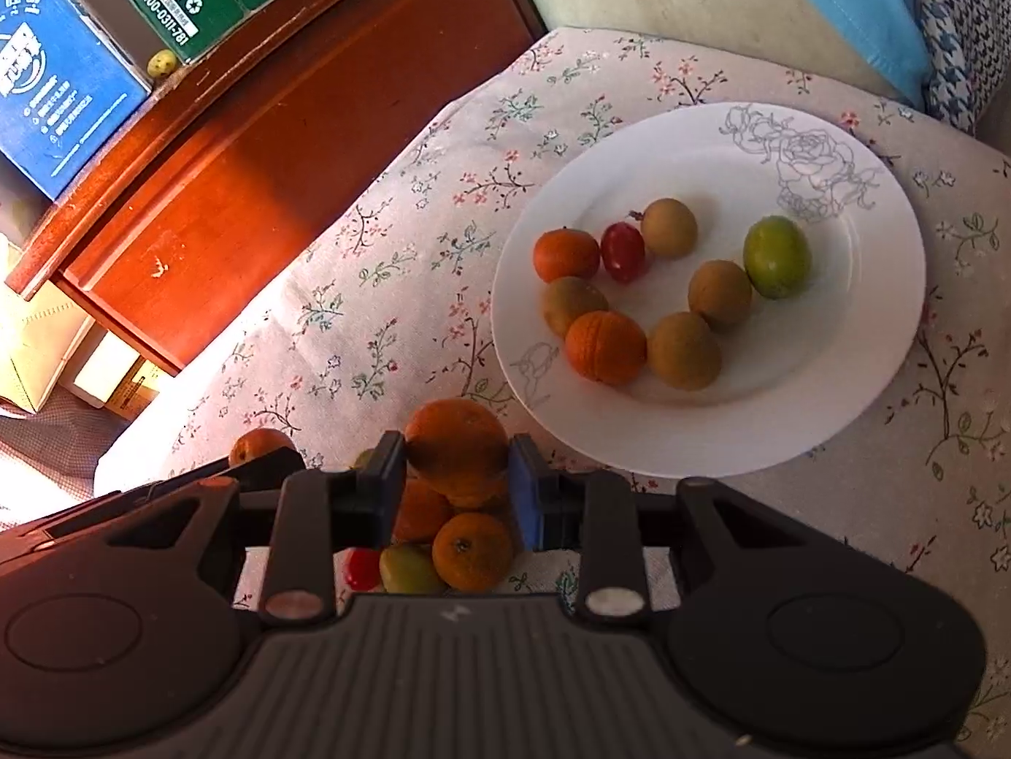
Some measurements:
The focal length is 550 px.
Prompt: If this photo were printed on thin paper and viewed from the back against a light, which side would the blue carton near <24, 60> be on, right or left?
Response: right

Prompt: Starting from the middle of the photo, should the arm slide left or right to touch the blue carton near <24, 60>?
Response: left

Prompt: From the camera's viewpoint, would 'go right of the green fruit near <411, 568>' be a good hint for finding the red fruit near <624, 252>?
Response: yes

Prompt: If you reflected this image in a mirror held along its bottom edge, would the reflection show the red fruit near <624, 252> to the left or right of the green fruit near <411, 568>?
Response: right

